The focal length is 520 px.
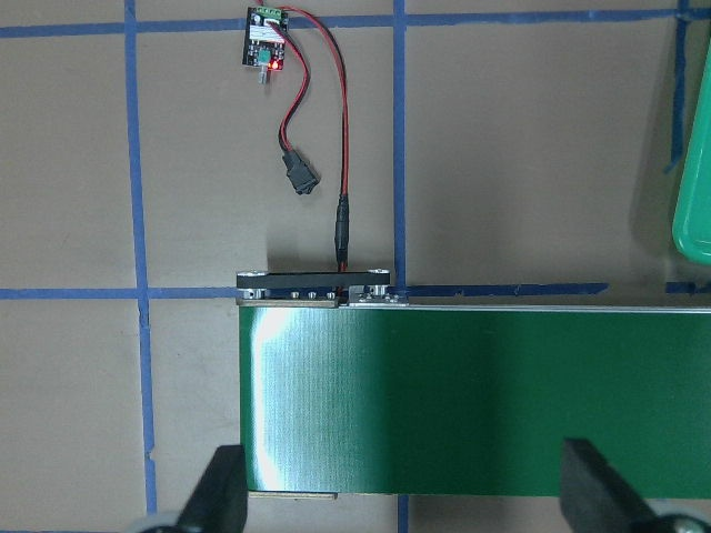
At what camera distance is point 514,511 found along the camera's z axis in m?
0.479

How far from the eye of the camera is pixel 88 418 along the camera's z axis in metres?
0.488

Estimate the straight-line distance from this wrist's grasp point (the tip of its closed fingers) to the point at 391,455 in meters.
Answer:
0.261

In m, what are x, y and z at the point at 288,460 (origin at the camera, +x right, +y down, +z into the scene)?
(-0.056, 0.152, 0.409)

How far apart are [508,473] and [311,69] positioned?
0.375 metres

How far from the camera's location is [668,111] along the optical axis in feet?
1.465

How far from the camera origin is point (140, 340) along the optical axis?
48.0 centimetres

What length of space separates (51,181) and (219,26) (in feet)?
0.683

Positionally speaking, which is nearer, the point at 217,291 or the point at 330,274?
the point at 330,274

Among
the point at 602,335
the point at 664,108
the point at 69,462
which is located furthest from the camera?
the point at 69,462

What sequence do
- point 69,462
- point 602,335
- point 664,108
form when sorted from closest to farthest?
point 602,335
point 664,108
point 69,462

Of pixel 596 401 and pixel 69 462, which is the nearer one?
pixel 596 401

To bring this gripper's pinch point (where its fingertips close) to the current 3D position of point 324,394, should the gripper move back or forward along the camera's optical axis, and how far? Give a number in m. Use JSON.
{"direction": "forward", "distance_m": 0.244}

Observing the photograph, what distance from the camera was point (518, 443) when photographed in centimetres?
40.1

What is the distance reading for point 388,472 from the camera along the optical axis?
0.406 meters

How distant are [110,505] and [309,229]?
12.95 inches

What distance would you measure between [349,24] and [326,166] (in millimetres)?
124

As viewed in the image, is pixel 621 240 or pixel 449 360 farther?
pixel 621 240

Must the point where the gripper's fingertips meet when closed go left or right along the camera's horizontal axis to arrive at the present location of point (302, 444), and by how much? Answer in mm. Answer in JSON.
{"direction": "left", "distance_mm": 57}

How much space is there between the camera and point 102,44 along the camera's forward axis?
459 millimetres

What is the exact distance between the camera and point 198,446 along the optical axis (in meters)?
0.486

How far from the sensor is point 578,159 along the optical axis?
1.485 feet

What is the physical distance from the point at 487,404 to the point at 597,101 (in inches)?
10.93

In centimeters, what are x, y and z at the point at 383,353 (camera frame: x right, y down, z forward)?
(2.0, 6.6, 40.0)

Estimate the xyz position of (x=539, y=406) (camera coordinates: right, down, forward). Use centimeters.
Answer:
(14.0, 10.7, 39.8)

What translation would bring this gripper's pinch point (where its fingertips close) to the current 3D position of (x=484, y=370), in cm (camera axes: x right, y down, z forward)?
(8.5, 2.1, 23.8)

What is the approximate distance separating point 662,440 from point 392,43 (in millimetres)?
392
